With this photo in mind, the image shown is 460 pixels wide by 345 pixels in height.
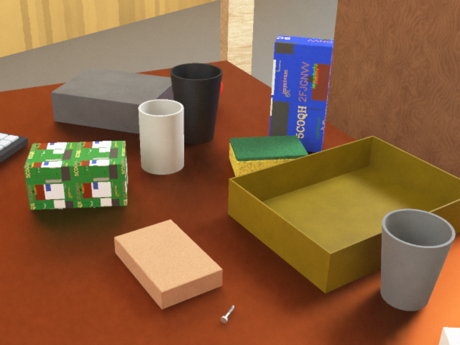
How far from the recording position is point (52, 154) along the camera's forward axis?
0.81 metres

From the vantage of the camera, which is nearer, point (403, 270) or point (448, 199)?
point (403, 270)

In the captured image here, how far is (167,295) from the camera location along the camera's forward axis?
2.084 feet

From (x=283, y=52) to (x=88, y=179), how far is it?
34.6 cm

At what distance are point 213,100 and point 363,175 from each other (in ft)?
0.85

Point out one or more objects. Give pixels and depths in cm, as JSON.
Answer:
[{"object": "box", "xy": [167, 263], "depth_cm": 67.2}]

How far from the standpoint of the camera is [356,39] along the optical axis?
4.749 ft

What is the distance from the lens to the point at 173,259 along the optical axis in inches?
26.69

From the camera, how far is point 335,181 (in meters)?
0.89

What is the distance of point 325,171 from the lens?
0.89 metres

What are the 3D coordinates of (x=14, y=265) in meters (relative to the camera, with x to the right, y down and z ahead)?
(-0.247, 0.107, 0.700)

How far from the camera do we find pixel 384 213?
32.13 inches

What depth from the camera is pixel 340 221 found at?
2.607 feet

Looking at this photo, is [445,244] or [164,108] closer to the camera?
[445,244]

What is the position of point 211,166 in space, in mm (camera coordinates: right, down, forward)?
(-28, -9, 929)

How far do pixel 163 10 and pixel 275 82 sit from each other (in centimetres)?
373.7

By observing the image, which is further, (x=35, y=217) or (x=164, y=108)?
(x=164, y=108)

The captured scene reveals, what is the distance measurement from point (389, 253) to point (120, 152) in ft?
1.26
